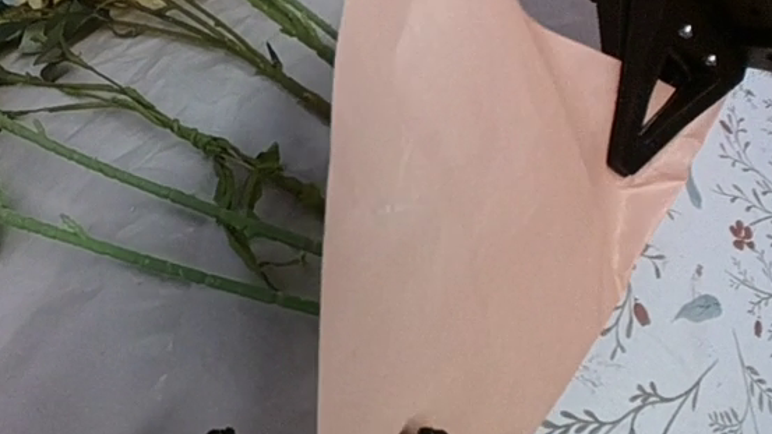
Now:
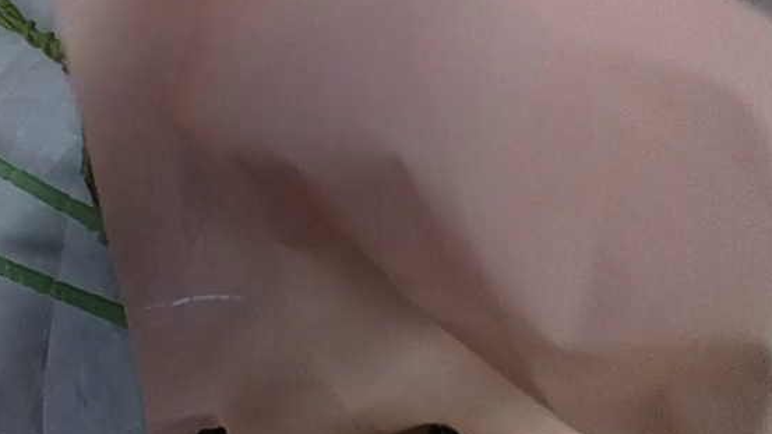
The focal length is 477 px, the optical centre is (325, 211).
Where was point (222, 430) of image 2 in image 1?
on the gripper
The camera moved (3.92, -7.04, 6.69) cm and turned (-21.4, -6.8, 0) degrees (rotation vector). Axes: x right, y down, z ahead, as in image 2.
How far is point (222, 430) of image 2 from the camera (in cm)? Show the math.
In image 1: it moves with the camera, so can't triangulate
Depth by eye ≈ 9.1 cm
